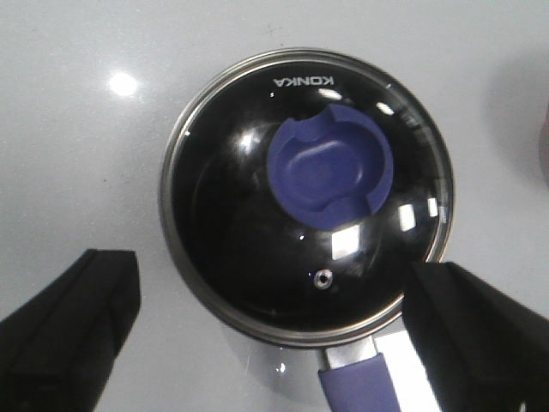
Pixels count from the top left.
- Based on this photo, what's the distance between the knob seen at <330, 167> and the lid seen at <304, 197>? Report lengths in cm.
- About 2.0 cm.
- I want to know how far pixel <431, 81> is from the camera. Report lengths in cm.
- Somewhere near 36.4 cm.
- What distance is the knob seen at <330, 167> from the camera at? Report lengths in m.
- Looks like 0.199 m.
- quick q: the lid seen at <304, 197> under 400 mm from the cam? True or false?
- True
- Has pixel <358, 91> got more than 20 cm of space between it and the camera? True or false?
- True
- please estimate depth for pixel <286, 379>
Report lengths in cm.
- Roughly 30.2 cm from the viewpoint.
